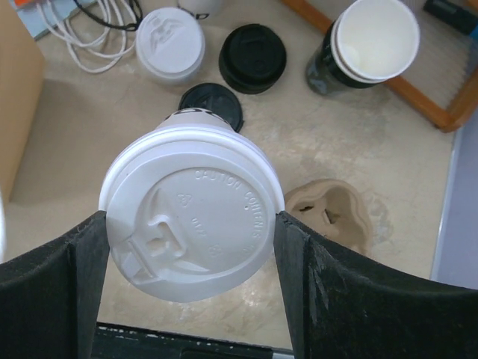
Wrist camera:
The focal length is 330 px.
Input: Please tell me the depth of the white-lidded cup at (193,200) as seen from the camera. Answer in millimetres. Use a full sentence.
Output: Measured from the camera, the white-lidded cup at (193,200) is 140 mm away.
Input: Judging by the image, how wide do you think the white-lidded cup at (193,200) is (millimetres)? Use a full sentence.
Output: For the white-lidded cup at (193,200), the width is 84 mm.
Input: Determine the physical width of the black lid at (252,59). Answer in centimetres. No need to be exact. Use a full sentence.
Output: For the black lid at (252,59), the width is 9 cm.
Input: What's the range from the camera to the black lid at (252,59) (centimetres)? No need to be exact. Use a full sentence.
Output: The black lid at (252,59) lies at roughly 42 cm from the camera.
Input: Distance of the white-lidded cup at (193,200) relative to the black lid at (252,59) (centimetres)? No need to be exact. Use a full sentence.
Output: The real-world distance between the black lid at (252,59) and the white-lidded cup at (193,200) is approximately 34 cm.
